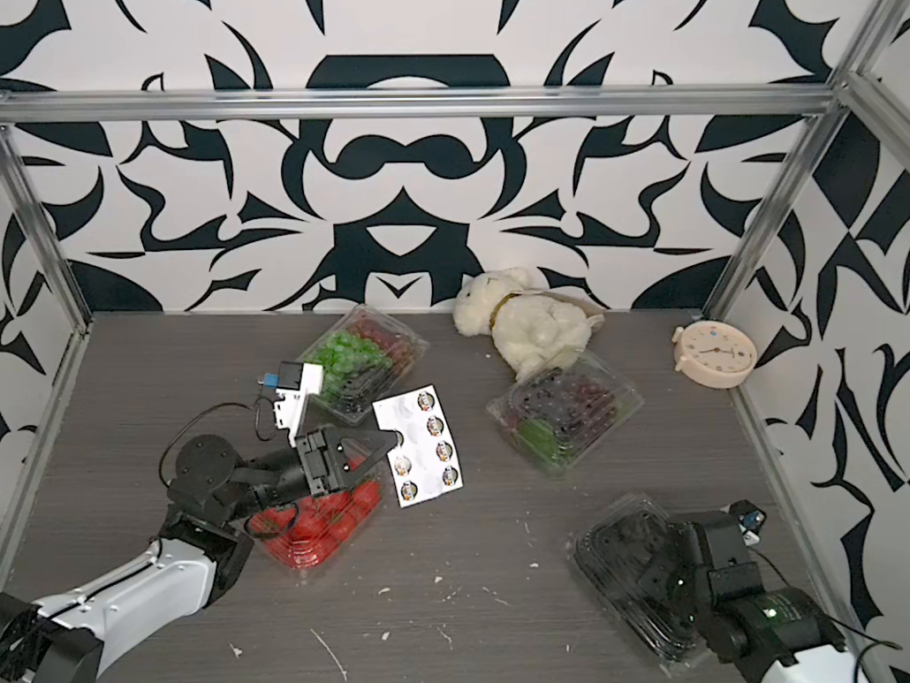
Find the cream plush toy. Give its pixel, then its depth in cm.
(536, 325), 106.3 cm
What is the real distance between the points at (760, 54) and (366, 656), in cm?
96.3
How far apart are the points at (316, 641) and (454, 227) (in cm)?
68.8
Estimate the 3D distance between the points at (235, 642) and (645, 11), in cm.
97.4
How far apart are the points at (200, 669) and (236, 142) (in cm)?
74.6
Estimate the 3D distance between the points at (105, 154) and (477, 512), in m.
0.775
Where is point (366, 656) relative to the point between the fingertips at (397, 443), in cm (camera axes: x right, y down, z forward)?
-3.4, 28.5, 14.3
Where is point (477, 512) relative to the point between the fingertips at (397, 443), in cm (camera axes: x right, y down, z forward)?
12.8, 12.6, 26.7
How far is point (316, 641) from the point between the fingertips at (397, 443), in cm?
32.3
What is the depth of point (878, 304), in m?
0.881
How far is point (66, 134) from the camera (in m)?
1.002
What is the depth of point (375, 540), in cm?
95.1
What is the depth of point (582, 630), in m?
0.870
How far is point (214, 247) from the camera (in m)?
1.157
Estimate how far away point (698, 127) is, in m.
0.995
